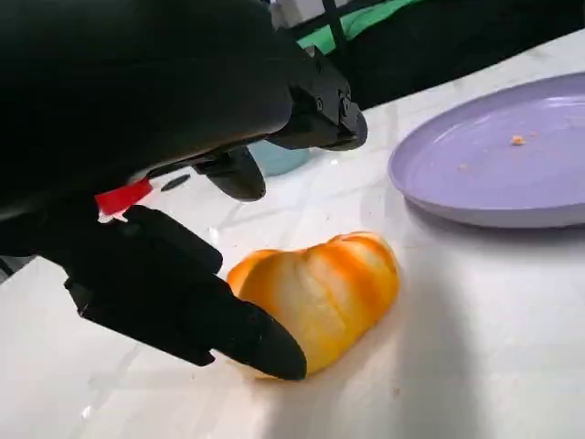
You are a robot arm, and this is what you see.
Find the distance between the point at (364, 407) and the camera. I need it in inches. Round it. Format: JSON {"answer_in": 6}
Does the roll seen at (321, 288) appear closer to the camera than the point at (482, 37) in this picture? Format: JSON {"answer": true}
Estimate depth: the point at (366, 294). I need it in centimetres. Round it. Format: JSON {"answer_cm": 17}
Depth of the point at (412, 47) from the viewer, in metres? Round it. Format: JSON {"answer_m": 0.74}
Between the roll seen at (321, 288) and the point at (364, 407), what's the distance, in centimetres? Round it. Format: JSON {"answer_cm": 5}
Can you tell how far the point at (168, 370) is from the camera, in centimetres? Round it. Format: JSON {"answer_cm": 22}
